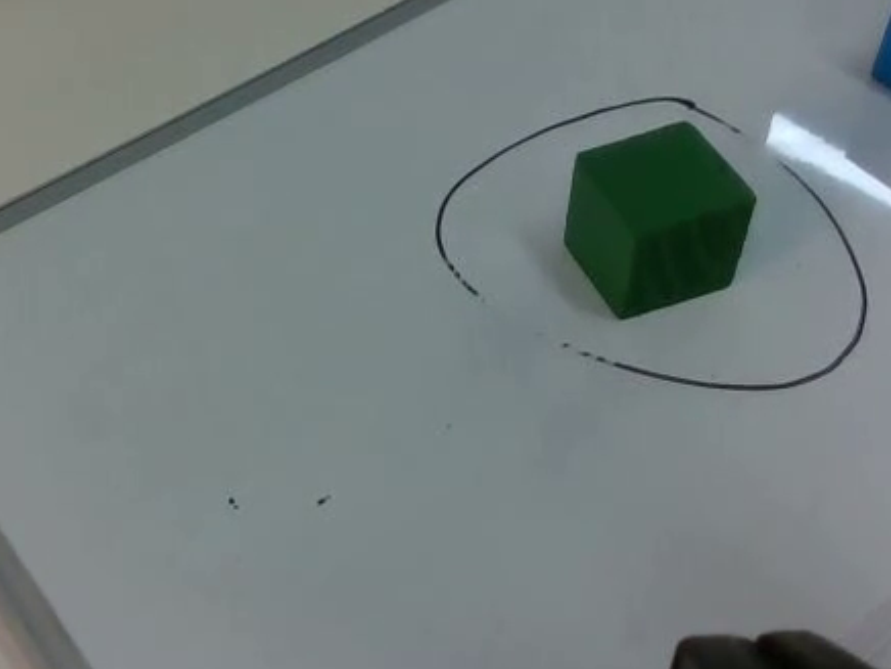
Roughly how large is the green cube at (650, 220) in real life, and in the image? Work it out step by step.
Actual size ≈ 7.4 cm
Edge pixels: (567, 248), (750, 188)
Size in pixels = √((750 − 567)² + (248 − 188)²) = 193 px
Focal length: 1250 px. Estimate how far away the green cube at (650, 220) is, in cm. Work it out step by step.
Distance = focal length × actual size / size in pixels = 1250 × 7.4 / 193 = 47.9 cm
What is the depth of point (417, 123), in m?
0.594
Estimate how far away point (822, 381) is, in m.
0.469
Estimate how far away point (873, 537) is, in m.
0.425
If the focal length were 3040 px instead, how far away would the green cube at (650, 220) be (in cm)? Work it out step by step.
Distance = focal length × actual size / size in pixels = 3040 × 7.4 / 193 = 116.6 cm
